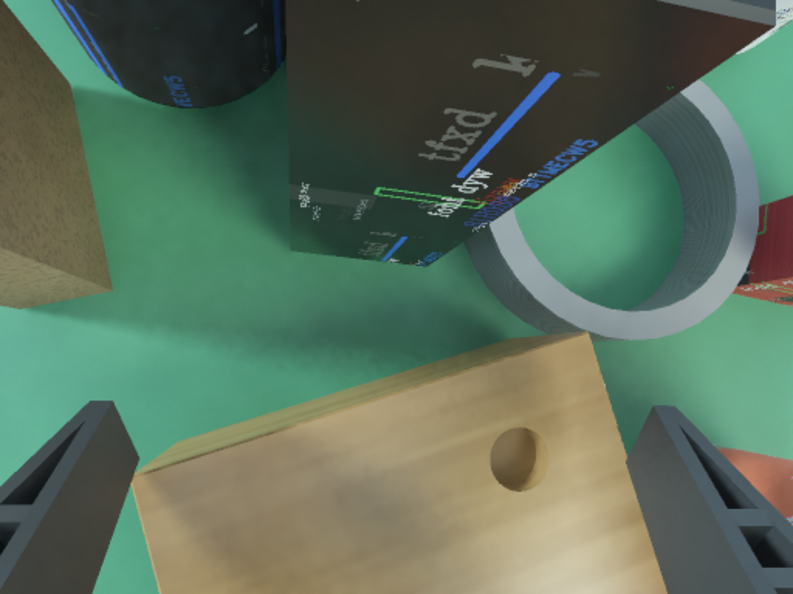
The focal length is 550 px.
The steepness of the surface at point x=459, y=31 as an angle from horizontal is 90°.
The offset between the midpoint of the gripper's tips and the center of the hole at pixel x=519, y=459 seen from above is 1.4 in.
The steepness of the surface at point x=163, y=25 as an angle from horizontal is 90°.
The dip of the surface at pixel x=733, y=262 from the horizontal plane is 1°.
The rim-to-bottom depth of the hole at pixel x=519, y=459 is 0.3 in.
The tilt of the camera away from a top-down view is 12°.
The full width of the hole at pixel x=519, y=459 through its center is 0.6 in.
